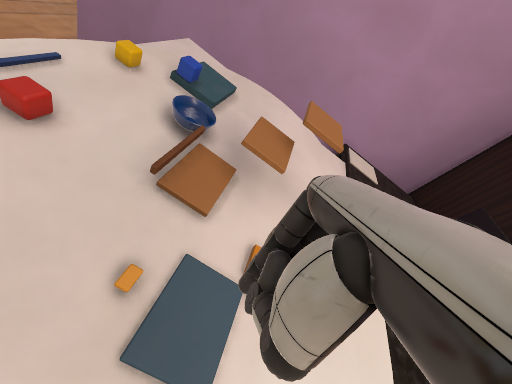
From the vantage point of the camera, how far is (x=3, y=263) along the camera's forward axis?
0.26 meters

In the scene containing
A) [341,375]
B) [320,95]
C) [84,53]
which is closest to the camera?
[341,375]

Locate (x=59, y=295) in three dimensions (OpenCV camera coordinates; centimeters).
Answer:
(-25.0, 13.2, 27.3)

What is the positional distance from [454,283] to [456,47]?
154.7cm

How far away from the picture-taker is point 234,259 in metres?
0.44

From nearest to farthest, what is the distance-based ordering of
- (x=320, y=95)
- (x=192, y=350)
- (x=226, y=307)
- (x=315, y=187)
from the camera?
(x=315, y=187), (x=192, y=350), (x=226, y=307), (x=320, y=95)

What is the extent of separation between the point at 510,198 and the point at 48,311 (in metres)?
1.65

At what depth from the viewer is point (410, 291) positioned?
0.07m

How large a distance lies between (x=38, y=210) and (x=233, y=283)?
1.052 feet

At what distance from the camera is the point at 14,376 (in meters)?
0.22

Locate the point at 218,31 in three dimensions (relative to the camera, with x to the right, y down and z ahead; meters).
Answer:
(-0.226, -0.966, 1.291)

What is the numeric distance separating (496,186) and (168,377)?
1.60 m

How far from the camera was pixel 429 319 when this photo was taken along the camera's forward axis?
0.208 feet

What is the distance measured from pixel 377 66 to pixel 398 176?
2.480 ft

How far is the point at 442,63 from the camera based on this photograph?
43.47 inches

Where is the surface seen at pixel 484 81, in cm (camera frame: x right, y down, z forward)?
(117.3, -56.7, 110.2)

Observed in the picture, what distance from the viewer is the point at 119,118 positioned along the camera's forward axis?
48.6cm

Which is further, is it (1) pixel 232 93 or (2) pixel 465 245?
(1) pixel 232 93

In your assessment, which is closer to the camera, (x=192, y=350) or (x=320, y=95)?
(x=192, y=350)

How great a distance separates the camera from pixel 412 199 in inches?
58.85

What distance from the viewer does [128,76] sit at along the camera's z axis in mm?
586

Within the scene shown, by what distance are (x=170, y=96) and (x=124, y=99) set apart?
13.9 cm

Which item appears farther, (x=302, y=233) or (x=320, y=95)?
(x=320, y=95)
